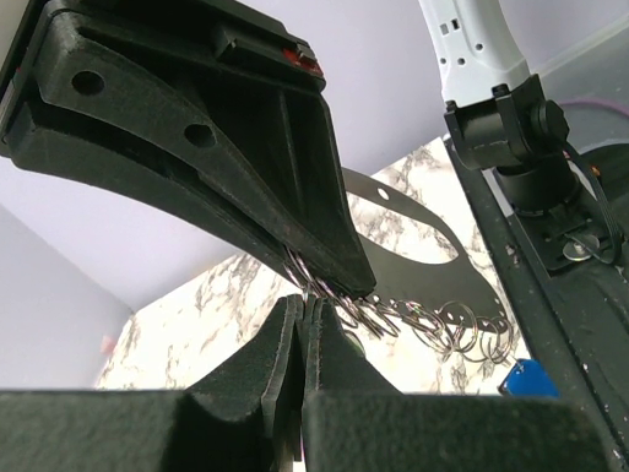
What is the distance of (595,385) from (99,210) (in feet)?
2.70

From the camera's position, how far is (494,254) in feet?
1.61

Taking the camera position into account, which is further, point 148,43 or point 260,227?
point 260,227

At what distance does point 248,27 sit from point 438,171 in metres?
0.54

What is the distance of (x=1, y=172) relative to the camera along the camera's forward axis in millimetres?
844

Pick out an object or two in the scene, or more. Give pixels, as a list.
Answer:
- blue key [530,381]

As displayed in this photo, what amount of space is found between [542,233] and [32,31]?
1.463 ft

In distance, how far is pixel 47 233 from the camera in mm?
916

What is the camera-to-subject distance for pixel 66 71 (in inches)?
4.93

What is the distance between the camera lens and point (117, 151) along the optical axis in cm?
15.0

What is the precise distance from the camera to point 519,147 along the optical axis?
1.323 feet

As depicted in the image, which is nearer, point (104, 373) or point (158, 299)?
point (104, 373)

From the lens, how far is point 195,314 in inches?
31.96

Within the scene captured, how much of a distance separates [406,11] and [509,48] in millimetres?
320

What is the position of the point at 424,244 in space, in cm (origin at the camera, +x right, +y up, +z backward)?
(13.2, -1.0, -57.2)

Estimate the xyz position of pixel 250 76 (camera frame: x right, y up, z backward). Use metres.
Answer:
(-0.022, 0.054, -0.166)

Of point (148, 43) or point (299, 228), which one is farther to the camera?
point (299, 228)

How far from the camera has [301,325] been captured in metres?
0.12
